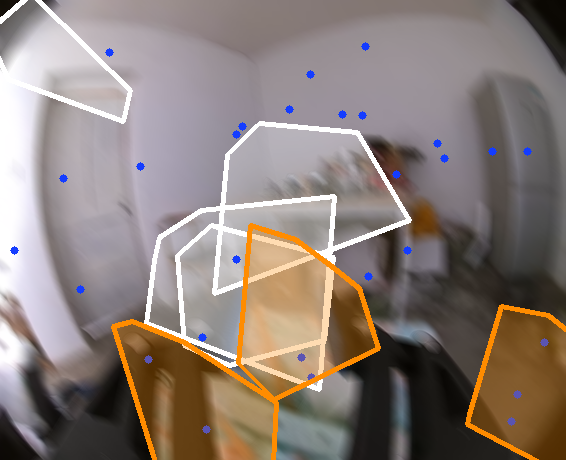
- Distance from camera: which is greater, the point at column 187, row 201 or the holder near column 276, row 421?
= point at column 187, row 201
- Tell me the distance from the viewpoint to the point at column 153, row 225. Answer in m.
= 1.53
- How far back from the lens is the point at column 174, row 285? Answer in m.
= 1.64
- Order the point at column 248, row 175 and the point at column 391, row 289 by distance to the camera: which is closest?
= point at column 391, row 289
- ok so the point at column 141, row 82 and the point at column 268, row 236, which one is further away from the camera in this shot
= point at column 268, row 236
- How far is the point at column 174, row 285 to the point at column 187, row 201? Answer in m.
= 0.73
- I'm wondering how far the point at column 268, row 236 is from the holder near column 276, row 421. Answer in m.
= 2.43
